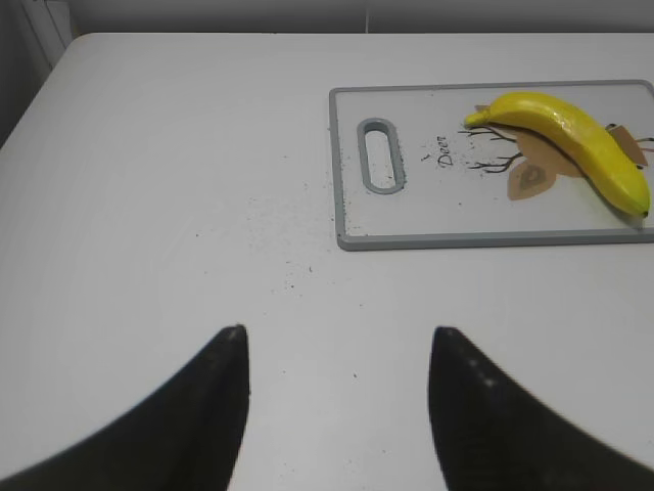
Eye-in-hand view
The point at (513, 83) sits 57.6 cm from the camera.
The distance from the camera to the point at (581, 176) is 47.6 cm.
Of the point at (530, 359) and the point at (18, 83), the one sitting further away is the point at (18, 83).
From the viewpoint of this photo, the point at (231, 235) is 43.9 cm away.
